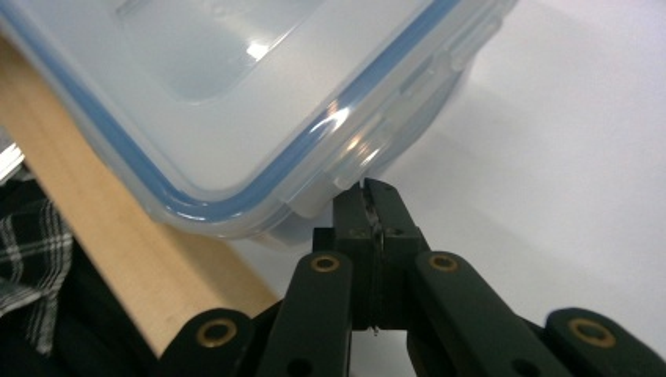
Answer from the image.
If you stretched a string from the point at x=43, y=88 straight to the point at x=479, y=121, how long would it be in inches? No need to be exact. I'd say 11 inches.
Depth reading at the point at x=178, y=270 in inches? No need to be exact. Approximately 7 inches.
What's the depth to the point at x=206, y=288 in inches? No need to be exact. Roughly 6 inches from the viewpoint.
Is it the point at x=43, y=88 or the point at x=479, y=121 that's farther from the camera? My answer is the point at x=43, y=88.
